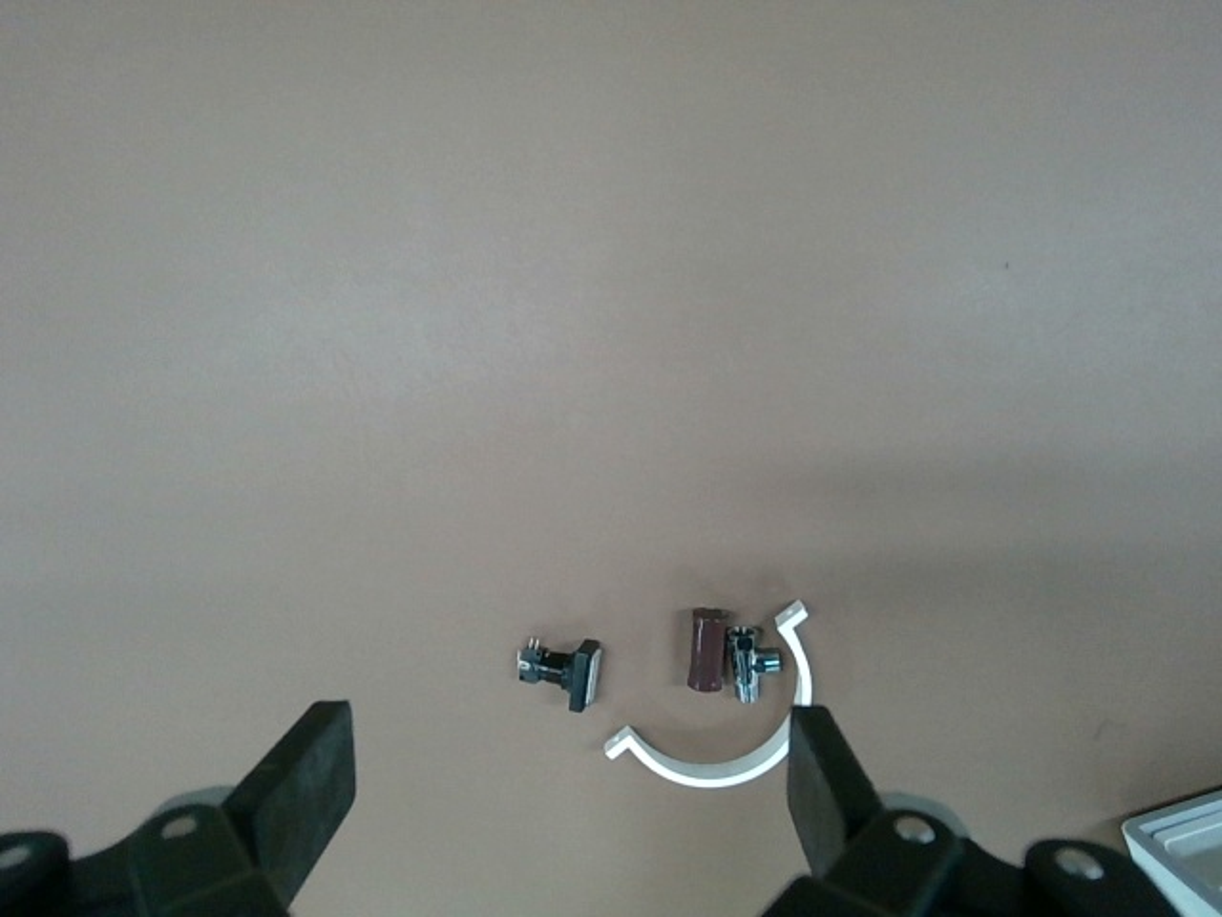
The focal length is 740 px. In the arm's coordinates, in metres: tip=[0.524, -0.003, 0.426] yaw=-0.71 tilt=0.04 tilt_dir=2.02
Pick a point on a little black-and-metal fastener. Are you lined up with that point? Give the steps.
Little black-and-metal fastener: pixel (569, 669)
Going straight down, the gripper lands at: (626, 506)
Gap right in the image ≈ -0.047 m
Gap up in the image ≈ -0.128 m
Image right, in the arm's axes = (cos(yaw), sin(yaw)) = (cos(-0.71), sin(-0.71)) = (0.758, -0.652)
Image up, in the arm's axes = (-sin(yaw), cos(yaw)) = (0.652, 0.758)
Move = gap right * image right + gap up * image up = -0.047 * (0.758, -0.652) + (-0.128) * (0.652, 0.758) = (-0.119, -0.066) m
Goal = tip + move = (0.524, -0.003) + (-0.119, -0.066) = (0.405, -0.069) m
Length of the move = sqrt((-0.119)^2 + (-0.066)^2) = 0.136 m
Lined up (within 0.02 m)? 0.136 >= 0.02, so no
